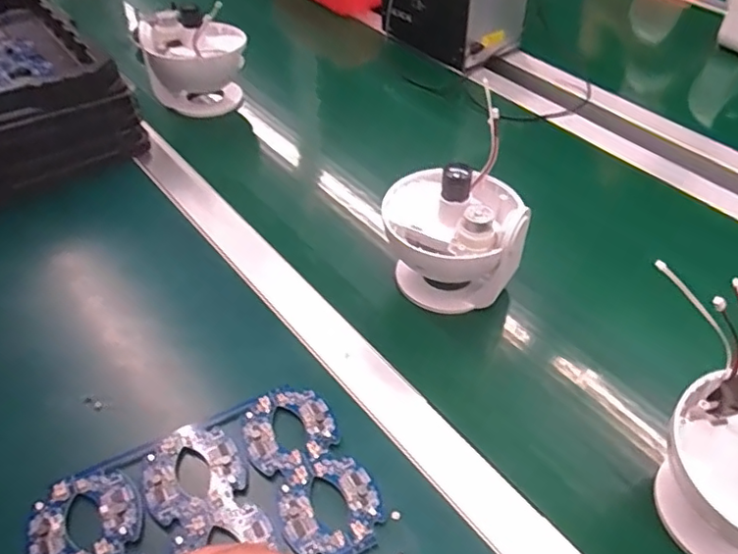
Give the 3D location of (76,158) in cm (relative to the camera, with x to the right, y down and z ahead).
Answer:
(-31.3, -12.6, 65.5)

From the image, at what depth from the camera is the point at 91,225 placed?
2.447ft

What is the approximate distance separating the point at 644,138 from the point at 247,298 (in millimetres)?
559

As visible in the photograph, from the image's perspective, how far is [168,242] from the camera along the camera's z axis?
0.558 meters

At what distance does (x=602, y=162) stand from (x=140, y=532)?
2.941 feet

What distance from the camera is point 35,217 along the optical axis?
26.29 inches

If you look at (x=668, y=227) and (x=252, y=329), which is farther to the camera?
(x=668, y=227)

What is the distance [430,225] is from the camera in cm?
49.8

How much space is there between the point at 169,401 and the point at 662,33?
1327mm

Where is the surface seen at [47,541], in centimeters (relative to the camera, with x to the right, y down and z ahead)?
(-19.7, 16.3, 36.3)

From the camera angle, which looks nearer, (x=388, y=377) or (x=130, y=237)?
(x=388, y=377)

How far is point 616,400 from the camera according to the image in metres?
0.447

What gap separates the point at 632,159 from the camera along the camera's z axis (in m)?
0.774

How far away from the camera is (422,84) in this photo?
86.4 centimetres

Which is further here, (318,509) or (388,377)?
(388,377)

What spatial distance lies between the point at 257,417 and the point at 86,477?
0.115 m

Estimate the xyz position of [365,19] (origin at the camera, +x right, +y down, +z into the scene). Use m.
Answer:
(-0.005, -0.435, 1.031)

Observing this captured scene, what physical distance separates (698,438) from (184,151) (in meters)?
0.697

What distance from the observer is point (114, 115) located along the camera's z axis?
65.8 cm

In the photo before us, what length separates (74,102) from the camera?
0.641 meters

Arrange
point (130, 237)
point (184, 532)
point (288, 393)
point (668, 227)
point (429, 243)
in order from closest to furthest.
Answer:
point (184, 532), point (288, 393), point (429, 243), point (130, 237), point (668, 227)

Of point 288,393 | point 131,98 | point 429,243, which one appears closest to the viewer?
point 288,393

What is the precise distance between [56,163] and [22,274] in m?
0.157
